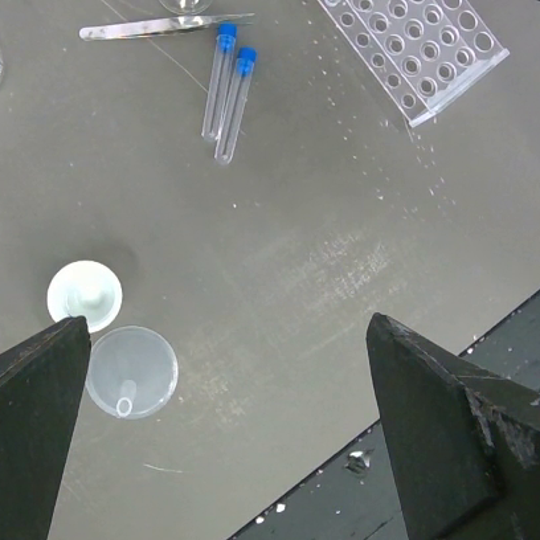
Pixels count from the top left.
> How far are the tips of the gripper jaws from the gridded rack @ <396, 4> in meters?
0.355 metres, roughly.
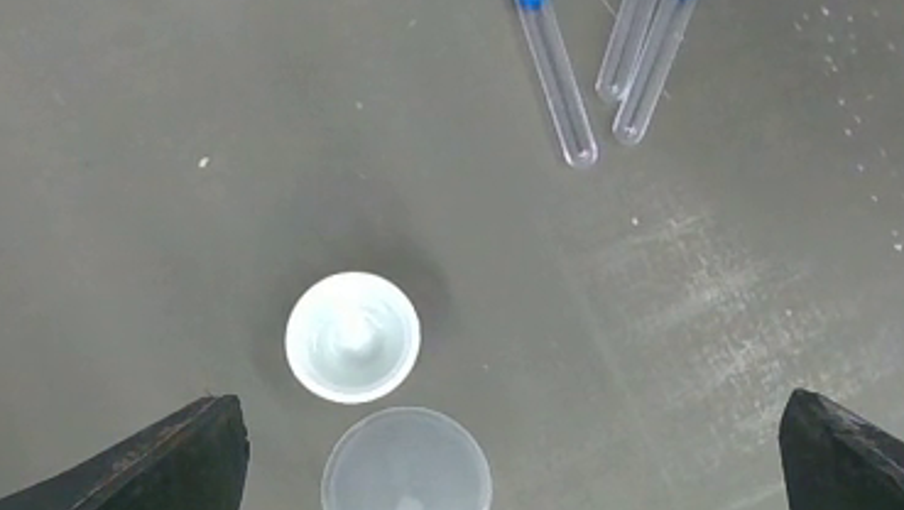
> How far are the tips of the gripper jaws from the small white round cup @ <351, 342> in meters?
0.199 metres, roughly.
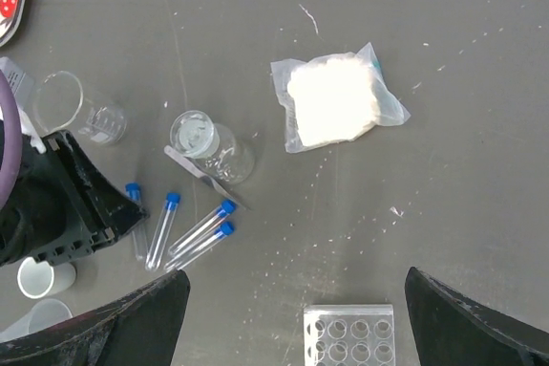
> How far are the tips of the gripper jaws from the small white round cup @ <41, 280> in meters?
0.366 metres, roughly.
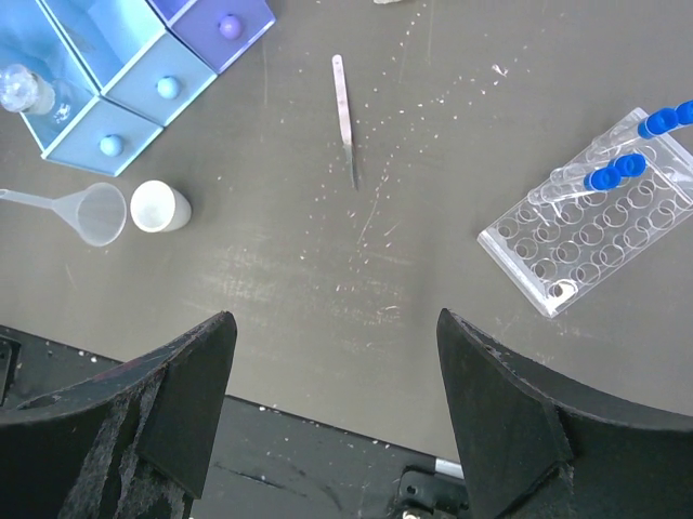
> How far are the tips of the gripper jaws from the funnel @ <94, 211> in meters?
0.384 metres, roughly.
